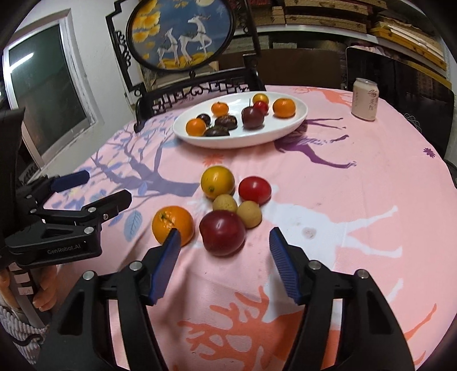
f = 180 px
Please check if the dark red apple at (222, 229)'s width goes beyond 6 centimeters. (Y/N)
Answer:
N
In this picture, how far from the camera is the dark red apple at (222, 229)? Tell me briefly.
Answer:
It's about 13 centimeters away.
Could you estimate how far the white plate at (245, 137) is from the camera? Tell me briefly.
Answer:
It's about 22 centimeters away.
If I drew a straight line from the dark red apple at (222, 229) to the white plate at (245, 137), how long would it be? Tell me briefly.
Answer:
I'd say 13 centimeters.
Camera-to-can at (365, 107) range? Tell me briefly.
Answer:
Roughly 26 centimeters from the viewpoint.
